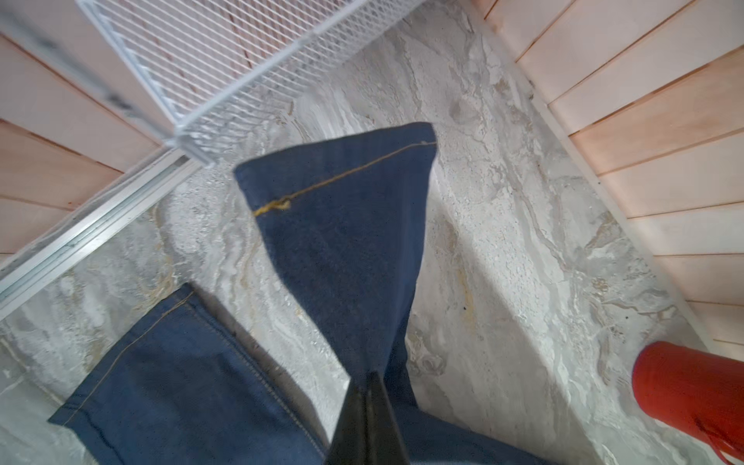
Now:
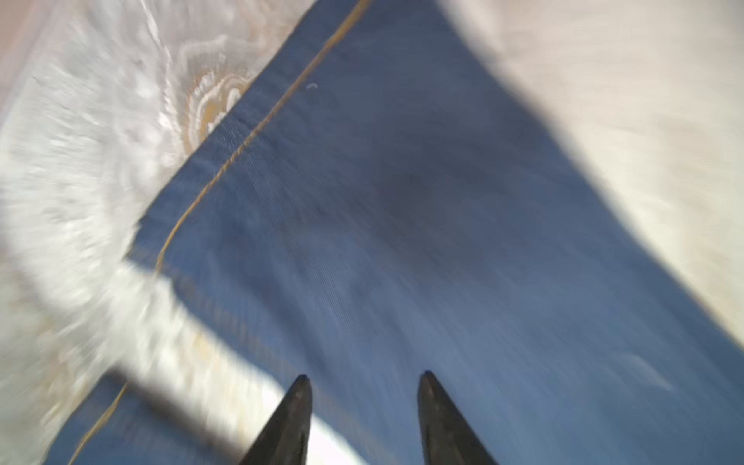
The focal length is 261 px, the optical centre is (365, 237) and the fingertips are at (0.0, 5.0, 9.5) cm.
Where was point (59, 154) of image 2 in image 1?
[208, 187]
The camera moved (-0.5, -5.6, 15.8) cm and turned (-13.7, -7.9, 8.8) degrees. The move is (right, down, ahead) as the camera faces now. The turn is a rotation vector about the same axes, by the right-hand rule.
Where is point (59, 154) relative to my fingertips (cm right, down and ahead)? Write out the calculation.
Same point in image 1: (208, 187)
Lens distortion: small
With the camera's turn undone = (208, 187) rotated by (13.7, 7.9, -8.8) degrees = (235, 147)
Disparity in x = 235 − 59 = 176 px
Pixels from centre = 235 − 365 = -130 px
Depth = (focal length × move right − pixels from centre × move ahead) ÷ disparity = (261 × (-0.5) − (-130) × 15.8) ÷ 176 = (-130.5 − (-2054)) ÷ 176 = 1923.5 ÷ 176 = 10.9 cm
Right of the camera ≈ -12.8 cm
Down from the camera ≈ -3.3 cm
Offset = (right, down, depth) − fingertips = (-12.8, -3.3, 10.9) − (0.0, 5.0, 9.5) = (-12.8, -8.3, 1.4) cm
Would closing now pinch that exact spot? no
